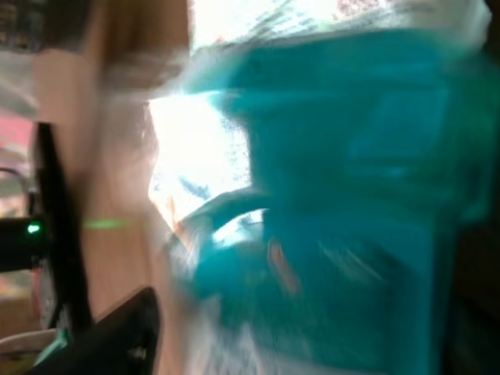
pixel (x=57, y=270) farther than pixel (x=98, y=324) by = 311mm
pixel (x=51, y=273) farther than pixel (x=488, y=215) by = 298mm
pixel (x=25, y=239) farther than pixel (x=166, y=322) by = 170mm
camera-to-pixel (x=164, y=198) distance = 233mm
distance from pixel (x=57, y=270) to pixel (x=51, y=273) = 6mm
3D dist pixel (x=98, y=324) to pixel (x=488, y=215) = 101mm
